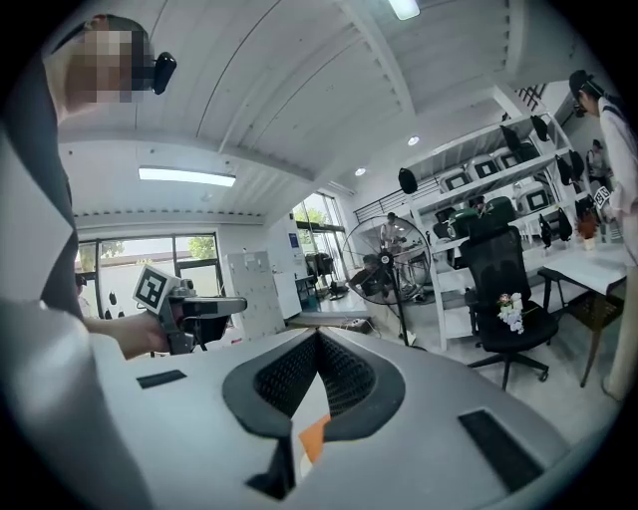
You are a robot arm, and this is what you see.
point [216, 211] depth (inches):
115.4
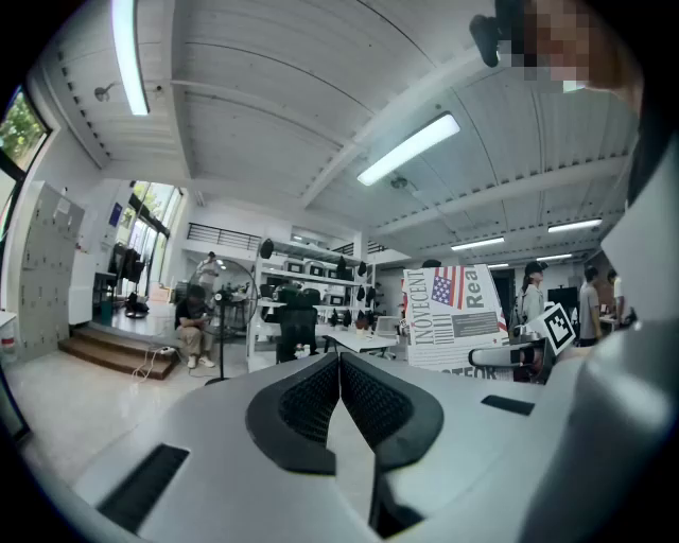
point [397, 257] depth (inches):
203.2
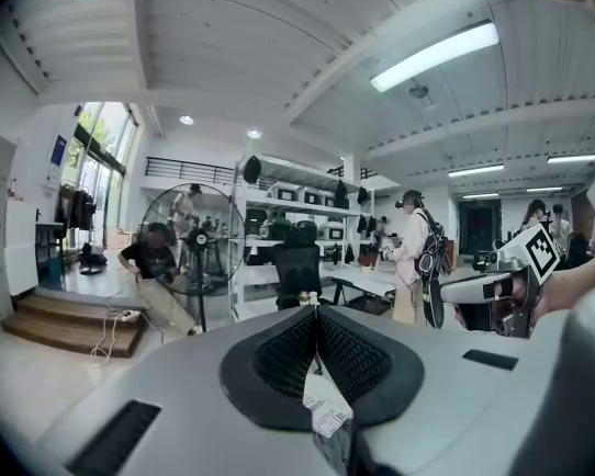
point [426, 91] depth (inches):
36.4
